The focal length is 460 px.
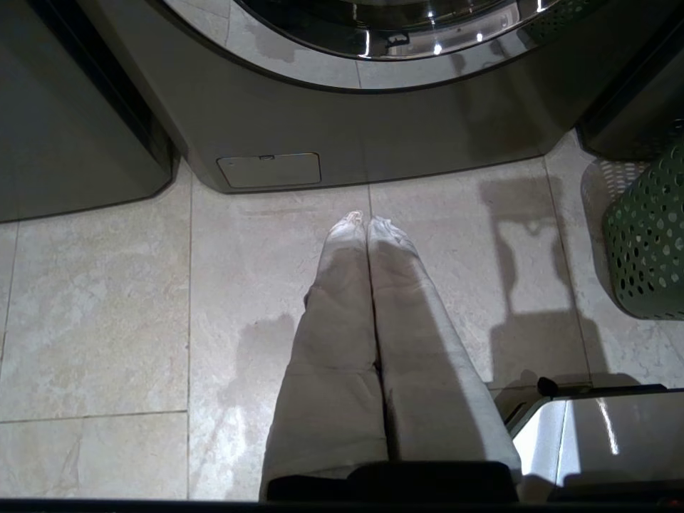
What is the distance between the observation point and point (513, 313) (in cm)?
80.3

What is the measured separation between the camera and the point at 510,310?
805 millimetres

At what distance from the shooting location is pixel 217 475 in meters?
0.739

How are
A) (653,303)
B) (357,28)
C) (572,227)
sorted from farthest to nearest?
(572,227), (653,303), (357,28)

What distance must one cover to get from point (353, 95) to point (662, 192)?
43.9 centimetres

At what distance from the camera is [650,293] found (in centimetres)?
70.3

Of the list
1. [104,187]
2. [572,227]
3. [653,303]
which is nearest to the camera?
[653,303]

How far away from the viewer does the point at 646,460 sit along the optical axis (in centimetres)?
51.2

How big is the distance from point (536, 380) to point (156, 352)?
637mm

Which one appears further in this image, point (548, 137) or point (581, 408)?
point (548, 137)

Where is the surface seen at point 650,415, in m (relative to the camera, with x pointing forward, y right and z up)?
(0.525, 0.340, -0.175)

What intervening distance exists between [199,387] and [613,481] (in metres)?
0.594

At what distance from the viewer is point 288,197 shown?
0.865 meters

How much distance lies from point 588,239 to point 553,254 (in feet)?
0.230

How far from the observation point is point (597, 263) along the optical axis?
826 mm

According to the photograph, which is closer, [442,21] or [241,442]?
[442,21]

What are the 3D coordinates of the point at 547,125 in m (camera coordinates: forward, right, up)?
(0.745, 0.321, 0.205)

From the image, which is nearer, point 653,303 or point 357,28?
point 357,28

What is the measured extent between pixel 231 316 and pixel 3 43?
49.5 centimetres

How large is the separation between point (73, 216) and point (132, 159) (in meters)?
0.224

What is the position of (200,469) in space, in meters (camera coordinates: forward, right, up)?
(0.741, -0.228, -0.343)

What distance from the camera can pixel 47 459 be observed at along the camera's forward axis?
0.747 meters

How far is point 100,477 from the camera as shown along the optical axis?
739mm
